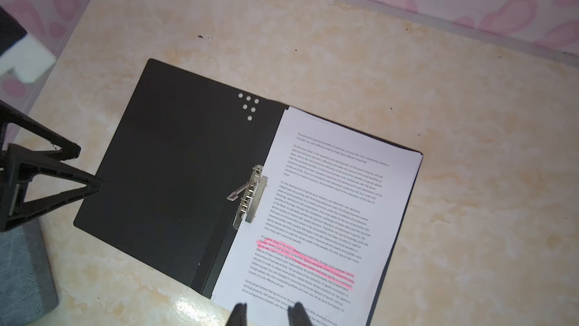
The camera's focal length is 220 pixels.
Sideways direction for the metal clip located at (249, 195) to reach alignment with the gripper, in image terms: right.
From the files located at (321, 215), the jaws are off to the left as seen in the photo.
